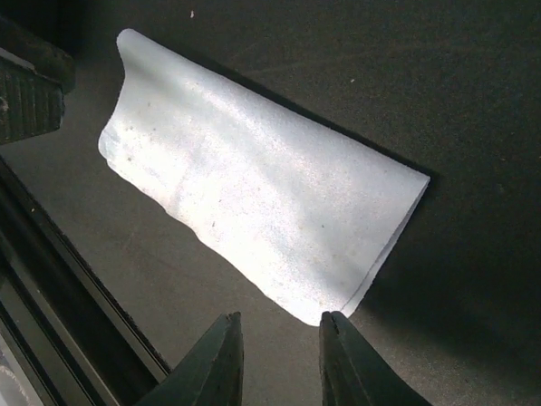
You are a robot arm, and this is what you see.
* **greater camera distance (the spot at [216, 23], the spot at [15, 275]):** The spot at [15, 275].
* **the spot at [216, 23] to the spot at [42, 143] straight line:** 13.4 cm.
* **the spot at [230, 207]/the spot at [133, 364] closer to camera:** The spot at [230, 207].
